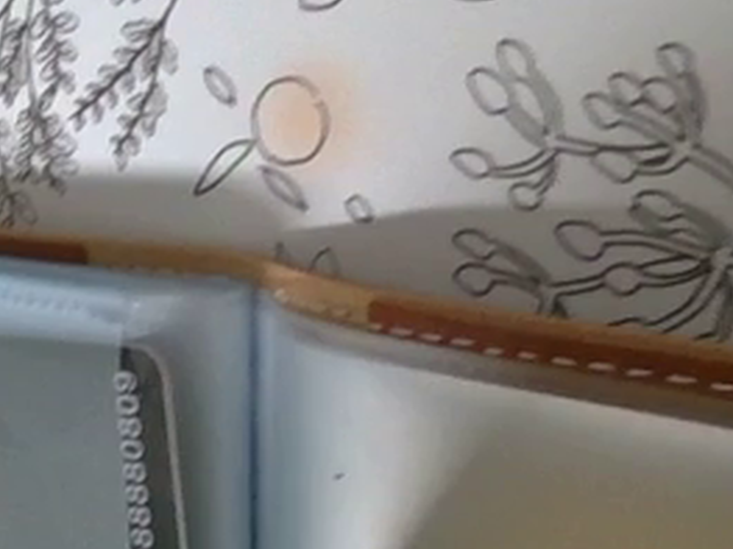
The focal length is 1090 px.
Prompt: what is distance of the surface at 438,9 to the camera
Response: around 99 mm

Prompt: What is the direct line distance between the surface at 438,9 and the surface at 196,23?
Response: around 29 mm

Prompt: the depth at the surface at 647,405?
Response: around 79 mm

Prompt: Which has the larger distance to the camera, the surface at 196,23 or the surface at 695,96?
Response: the surface at 196,23

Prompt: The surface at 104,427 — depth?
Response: around 104 mm

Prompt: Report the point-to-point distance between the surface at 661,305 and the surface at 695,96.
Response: around 17 mm

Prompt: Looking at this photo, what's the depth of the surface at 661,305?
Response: around 92 mm

